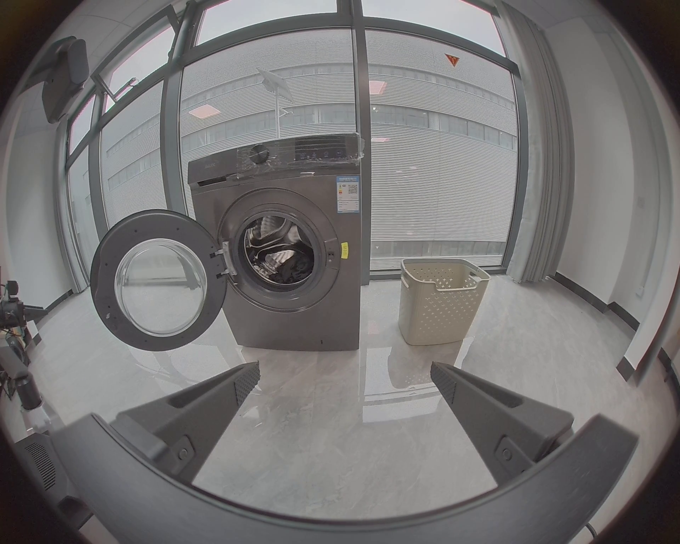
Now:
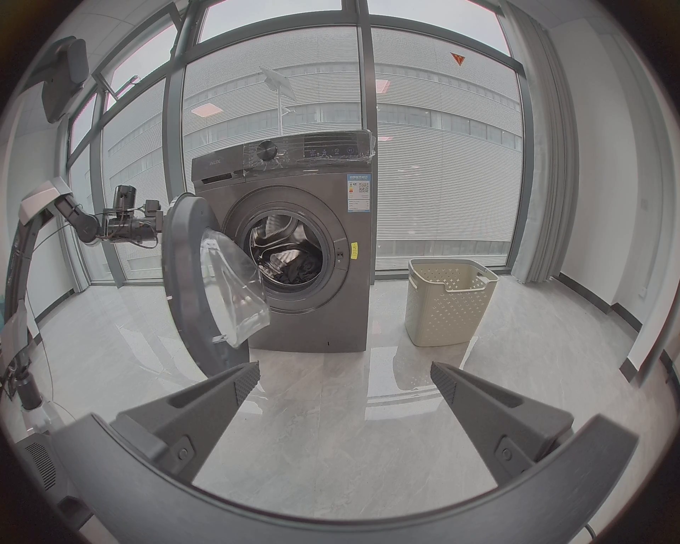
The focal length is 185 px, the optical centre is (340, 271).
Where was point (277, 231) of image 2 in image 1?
[272, 232]
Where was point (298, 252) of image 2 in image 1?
[292, 252]
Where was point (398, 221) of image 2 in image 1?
[396, 222]
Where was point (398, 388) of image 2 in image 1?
[393, 386]
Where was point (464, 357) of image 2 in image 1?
[458, 356]
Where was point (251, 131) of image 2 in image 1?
[247, 134]
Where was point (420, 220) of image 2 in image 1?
[414, 220]
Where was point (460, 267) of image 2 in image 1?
[453, 266]
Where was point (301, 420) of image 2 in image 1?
[294, 417]
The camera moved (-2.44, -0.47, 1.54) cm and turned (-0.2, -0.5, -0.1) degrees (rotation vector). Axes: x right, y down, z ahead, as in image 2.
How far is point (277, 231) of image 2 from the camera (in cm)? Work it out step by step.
In image 1: (272, 232)
Lens distortion: small
Without the rotation = (272, 232) rotated by (0.2, 0.5, 0.1) degrees = (274, 231)
Disparity in x = 274 − 277 = -3 px, too small to triangulate
Depth ≈ 60.2 cm
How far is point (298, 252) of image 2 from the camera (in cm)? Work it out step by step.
In image 1: (292, 252)
Lens distortion: small
Without the rotation = (292, 252) rotated by (0.2, 0.5, 0.1) degrees = (294, 251)
Disparity in x = 294 − 298 = -4 px, too small to triangulate
Depth ≈ 67.2 cm
